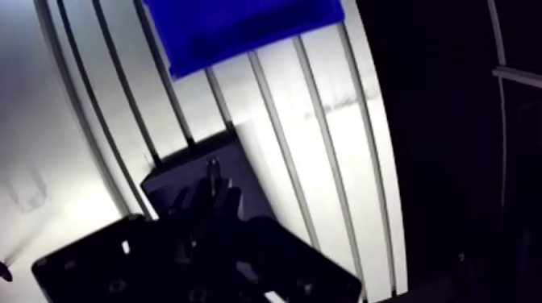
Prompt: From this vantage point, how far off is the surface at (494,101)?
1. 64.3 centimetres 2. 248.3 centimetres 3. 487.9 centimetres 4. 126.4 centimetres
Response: 4. 126.4 centimetres

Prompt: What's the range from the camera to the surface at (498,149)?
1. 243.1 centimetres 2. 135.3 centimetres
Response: 2. 135.3 centimetres

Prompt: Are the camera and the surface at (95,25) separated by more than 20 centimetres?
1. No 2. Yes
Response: 2. Yes

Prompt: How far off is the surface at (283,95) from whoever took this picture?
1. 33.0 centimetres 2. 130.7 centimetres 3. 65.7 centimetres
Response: 1. 33.0 centimetres

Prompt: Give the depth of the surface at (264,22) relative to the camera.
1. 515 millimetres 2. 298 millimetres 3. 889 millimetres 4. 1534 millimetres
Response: 2. 298 millimetres

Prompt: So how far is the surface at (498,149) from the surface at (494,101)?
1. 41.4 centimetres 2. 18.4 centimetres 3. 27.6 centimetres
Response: 3. 27.6 centimetres

